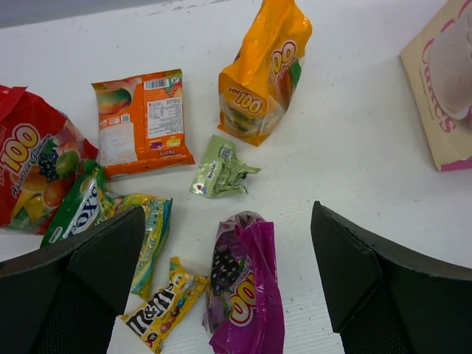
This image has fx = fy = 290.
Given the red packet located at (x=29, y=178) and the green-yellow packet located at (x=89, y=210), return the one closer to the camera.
red packet
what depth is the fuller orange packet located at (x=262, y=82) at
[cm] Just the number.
29.7
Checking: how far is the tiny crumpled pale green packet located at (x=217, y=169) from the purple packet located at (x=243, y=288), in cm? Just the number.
18.5
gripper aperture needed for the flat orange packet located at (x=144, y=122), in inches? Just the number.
4.7
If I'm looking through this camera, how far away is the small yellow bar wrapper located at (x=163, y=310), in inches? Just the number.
13.2
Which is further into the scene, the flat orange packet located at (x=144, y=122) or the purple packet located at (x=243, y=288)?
flat orange packet
